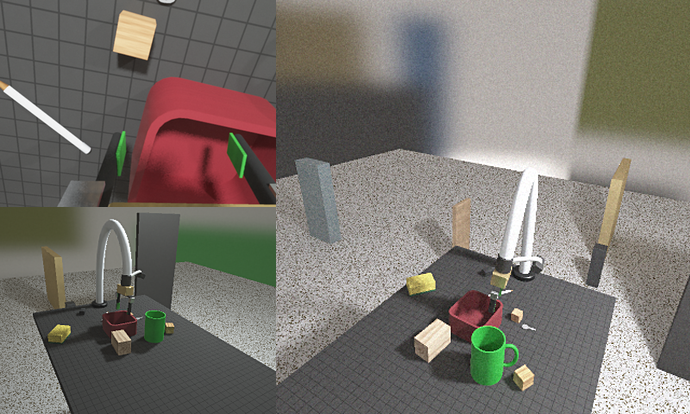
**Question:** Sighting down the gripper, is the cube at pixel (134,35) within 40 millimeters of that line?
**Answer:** No.

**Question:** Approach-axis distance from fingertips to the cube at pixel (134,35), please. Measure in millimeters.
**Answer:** Roughly 32 millimeters.

